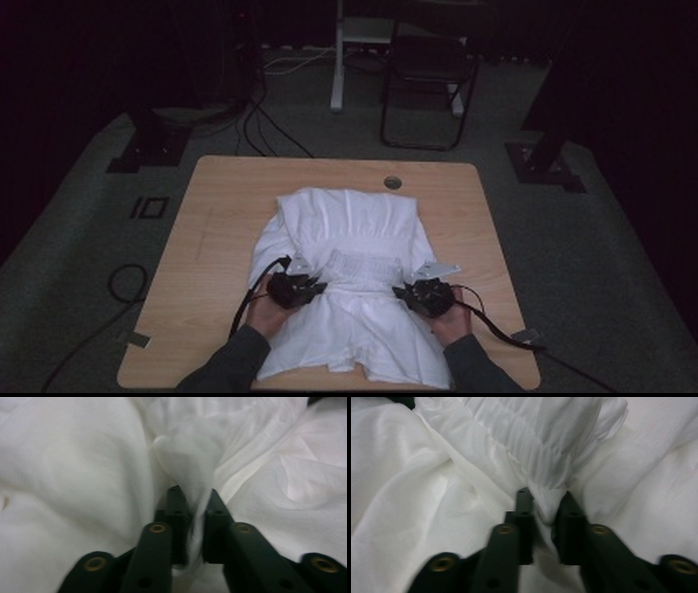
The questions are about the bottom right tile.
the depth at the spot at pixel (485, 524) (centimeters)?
Looks like 12.1 cm.

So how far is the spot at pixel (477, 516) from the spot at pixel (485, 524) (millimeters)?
Looks like 10 mm.

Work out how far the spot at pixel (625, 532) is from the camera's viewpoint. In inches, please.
4.0 in.

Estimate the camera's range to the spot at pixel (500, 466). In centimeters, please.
Estimated at 12.1 cm.

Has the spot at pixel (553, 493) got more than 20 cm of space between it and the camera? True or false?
False.

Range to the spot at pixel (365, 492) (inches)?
The spot at pixel (365, 492) sits about 6.1 in away.

